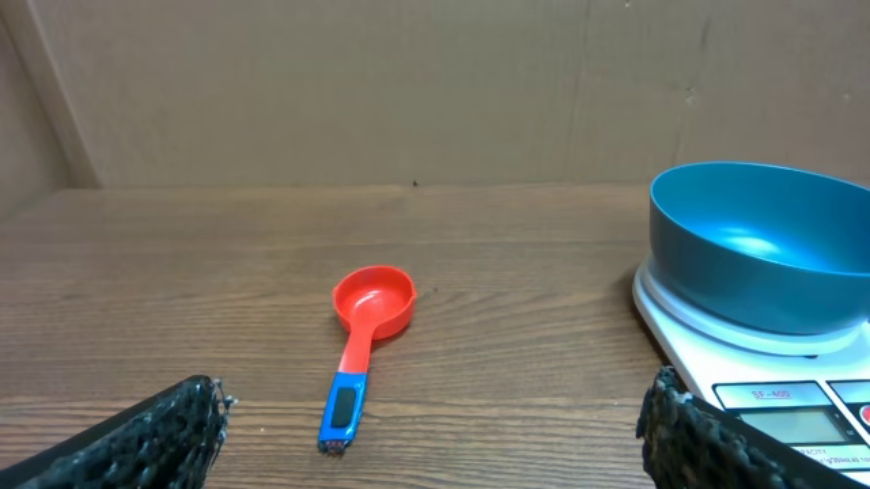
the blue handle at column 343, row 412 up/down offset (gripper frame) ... 14.1 cm down
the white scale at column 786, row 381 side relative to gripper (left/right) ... right
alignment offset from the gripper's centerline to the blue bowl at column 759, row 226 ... 27.7 cm right, 7.8 cm down
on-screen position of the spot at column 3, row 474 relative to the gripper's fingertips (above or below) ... below
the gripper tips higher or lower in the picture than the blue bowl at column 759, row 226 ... lower
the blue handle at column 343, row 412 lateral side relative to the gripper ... left
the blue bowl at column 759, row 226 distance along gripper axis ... 27.5 cm
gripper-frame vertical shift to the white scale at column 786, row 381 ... 12.6 cm down
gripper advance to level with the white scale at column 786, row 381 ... 14.0 cm
